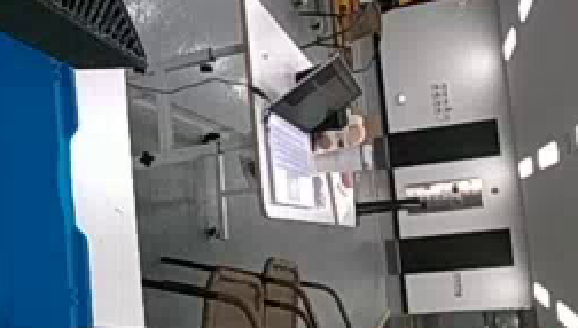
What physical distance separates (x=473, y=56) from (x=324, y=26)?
10.852 ft

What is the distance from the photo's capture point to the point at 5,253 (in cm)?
40.5

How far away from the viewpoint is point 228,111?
291.7cm

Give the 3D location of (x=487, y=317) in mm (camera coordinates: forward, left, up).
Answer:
(8850, -3691, -2857)

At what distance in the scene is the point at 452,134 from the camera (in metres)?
8.241

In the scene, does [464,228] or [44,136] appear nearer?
[44,136]

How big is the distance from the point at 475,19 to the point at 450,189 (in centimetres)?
279.6

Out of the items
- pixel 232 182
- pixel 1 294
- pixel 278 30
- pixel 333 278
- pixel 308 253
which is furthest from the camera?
pixel 333 278

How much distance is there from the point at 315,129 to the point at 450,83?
6955 millimetres

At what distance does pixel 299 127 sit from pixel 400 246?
310.87 inches

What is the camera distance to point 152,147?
2098 millimetres

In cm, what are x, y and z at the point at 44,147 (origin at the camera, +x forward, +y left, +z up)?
(41.3, 19.4, 1.2)

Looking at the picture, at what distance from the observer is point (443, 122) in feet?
27.076

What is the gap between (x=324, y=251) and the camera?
15.435ft

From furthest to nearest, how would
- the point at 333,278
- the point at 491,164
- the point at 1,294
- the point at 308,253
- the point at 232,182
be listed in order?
the point at 491,164 > the point at 333,278 > the point at 308,253 > the point at 232,182 > the point at 1,294

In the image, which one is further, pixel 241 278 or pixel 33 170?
pixel 241 278

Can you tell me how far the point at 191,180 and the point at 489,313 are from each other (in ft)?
26.816

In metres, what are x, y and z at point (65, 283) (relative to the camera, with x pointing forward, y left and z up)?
(0.397, 0.175, -0.094)

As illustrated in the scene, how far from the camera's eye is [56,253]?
401 millimetres

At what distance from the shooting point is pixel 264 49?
54.37 inches

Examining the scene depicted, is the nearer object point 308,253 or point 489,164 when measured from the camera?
point 308,253

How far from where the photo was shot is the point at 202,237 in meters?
2.380

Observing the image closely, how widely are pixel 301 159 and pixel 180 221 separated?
0.882m
